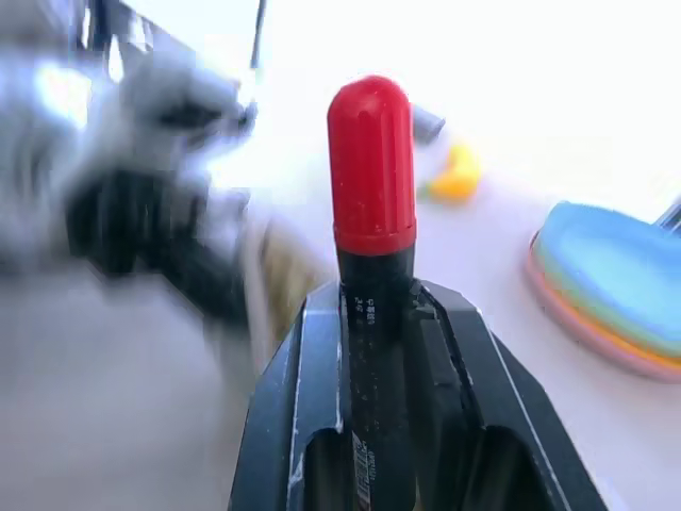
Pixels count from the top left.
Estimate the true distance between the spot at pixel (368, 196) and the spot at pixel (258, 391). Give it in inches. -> approximately 1.6 inches
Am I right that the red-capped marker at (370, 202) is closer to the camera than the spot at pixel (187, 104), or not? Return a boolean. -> true
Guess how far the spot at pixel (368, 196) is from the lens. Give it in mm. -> approximately 82 millimeters
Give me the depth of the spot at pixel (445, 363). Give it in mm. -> approximately 68 millimeters
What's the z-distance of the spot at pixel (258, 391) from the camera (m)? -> approximately 0.064 meters
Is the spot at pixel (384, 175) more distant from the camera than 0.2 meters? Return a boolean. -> false
